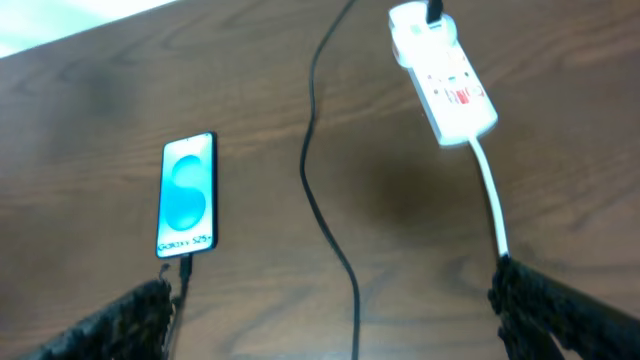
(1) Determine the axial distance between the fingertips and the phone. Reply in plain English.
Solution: Around 264 mm to go.
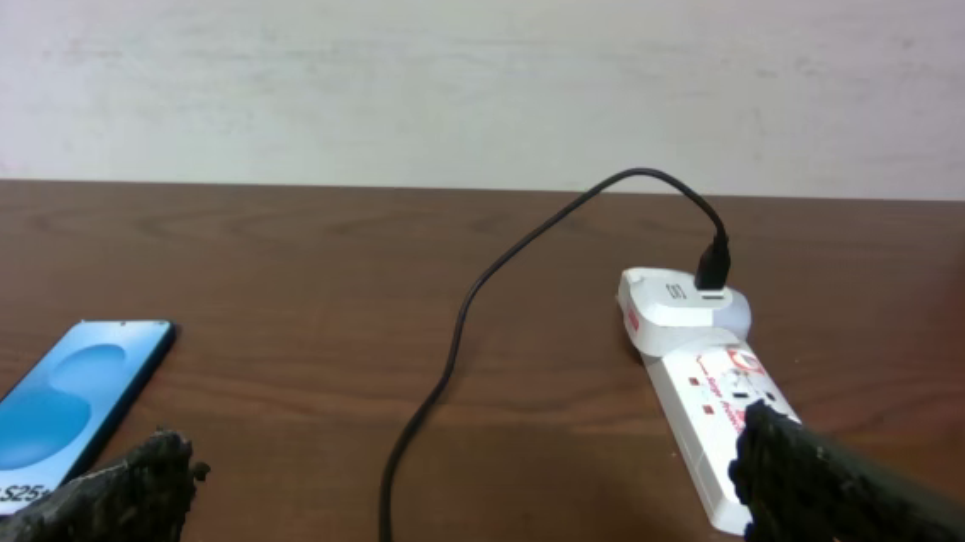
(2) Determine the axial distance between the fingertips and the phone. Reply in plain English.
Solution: Around 155 mm to go.
